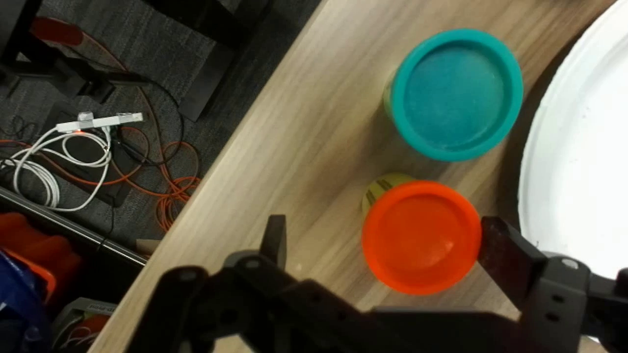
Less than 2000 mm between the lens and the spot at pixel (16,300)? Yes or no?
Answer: yes
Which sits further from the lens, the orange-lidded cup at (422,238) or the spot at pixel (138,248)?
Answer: the spot at pixel (138,248)
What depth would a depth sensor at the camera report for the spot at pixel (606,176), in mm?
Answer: roughly 204 mm
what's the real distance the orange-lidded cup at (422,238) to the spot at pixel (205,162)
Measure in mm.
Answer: roughly 1258 mm
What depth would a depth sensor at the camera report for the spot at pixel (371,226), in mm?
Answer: roughly 153 mm
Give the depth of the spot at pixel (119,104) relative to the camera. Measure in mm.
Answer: roughly 1265 mm
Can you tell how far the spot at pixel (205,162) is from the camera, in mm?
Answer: roughly 1328 mm
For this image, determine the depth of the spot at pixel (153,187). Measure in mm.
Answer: roughly 1343 mm
